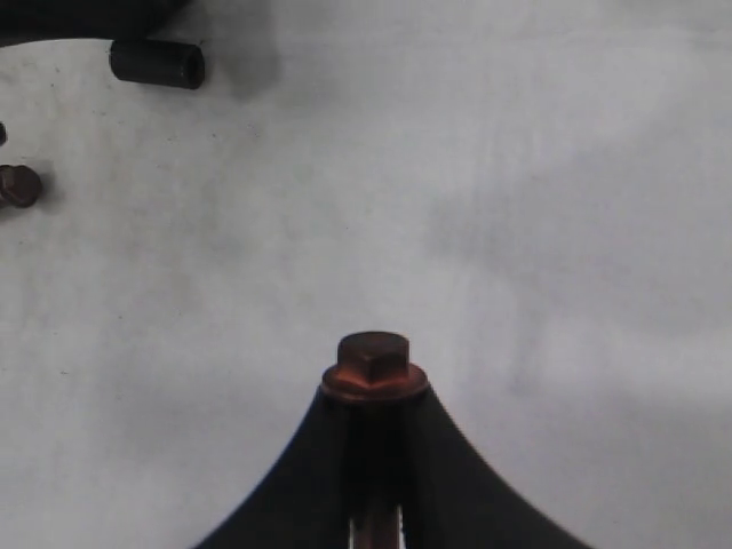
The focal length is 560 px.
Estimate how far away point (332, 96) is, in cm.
21.2
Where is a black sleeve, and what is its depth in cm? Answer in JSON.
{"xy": [158, 61], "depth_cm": 22.3}
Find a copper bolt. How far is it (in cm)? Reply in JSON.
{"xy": [373, 364], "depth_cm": 9.7}
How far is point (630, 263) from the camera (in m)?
0.195
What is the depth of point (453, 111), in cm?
20.3
